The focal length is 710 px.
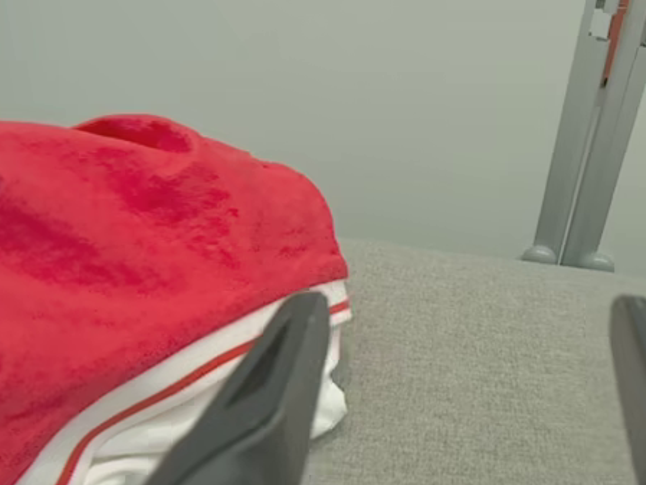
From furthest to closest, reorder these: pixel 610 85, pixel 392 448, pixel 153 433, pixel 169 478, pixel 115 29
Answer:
pixel 115 29 → pixel 610 85 → pixel 392 448 → pixel 153 433 → pixel 169 478

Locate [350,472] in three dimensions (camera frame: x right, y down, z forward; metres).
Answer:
(0.011, 0.088, 0.267)

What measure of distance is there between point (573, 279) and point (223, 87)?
44.2 centimetres

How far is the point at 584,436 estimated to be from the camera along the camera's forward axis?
284 millimetres

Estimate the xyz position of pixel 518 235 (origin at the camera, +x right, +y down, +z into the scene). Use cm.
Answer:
(21.6, -0.9, 75.5)

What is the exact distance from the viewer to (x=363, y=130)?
0.736 m

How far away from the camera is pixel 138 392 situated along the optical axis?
0.793 ft

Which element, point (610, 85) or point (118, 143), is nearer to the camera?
point (118, 143)

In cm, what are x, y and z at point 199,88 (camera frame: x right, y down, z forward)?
(-12.0, -15.5, 74.9)

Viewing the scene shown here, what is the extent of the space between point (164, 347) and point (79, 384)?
2.8cm

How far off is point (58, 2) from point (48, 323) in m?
0.587

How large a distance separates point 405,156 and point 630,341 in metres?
0.659

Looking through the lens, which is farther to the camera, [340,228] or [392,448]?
[340,228]

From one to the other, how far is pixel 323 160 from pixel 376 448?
508 mm

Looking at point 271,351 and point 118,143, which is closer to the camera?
point 271,351

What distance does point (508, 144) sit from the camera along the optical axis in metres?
0.714

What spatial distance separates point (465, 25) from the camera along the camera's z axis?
0.674 metres

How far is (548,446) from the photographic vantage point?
279 mm

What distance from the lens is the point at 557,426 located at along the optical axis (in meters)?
0.288

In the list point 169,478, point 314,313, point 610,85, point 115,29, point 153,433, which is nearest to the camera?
point 169,478

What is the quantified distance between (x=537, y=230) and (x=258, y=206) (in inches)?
20.99

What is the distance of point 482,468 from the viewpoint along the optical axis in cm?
26.7

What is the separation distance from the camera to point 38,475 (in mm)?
226
